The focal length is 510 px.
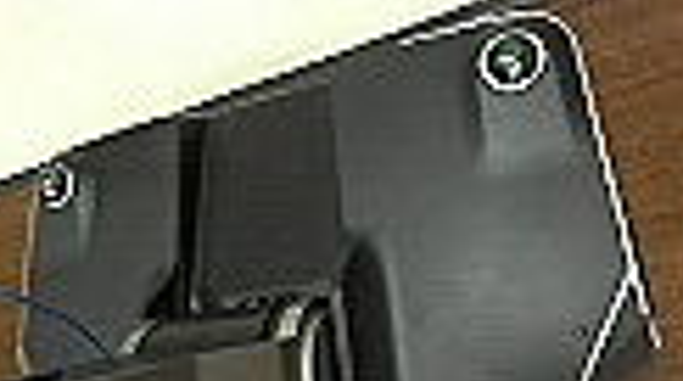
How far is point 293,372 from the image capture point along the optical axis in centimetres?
35.7

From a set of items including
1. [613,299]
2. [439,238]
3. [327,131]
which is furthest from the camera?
[327,131]

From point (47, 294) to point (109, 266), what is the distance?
0.097 m

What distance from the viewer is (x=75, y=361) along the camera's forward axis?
1.815 feet

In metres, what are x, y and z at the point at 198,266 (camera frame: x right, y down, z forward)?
(-0.154, 0.082, 0.549)

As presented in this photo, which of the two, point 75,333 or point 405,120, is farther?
point 75,333

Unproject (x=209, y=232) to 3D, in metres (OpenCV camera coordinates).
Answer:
(-0.145, 0.047, 0.564)

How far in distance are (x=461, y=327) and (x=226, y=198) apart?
0.300 m

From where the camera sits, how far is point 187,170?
1.886ft

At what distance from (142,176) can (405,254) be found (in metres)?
0.326

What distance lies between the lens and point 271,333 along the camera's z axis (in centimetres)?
37.0

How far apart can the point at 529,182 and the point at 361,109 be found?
171mm

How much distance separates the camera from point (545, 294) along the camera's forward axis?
0.386 m

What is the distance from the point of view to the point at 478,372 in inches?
15.25

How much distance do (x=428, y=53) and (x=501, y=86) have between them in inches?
3.13

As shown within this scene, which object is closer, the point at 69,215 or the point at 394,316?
the point at 394,316

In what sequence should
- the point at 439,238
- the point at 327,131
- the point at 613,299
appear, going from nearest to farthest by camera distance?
1. the point at 613,299
2. the point at 439,238
3. the point at 327,131

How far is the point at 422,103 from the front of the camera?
1.525 feet

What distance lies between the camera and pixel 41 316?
58.8 centimetres

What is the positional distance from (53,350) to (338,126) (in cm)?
41.3

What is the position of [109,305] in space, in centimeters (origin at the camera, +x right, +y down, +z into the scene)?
(-25.2, 12.5, 55.3)

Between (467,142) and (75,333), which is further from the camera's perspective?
(75,333)

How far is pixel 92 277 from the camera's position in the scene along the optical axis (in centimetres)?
57.3
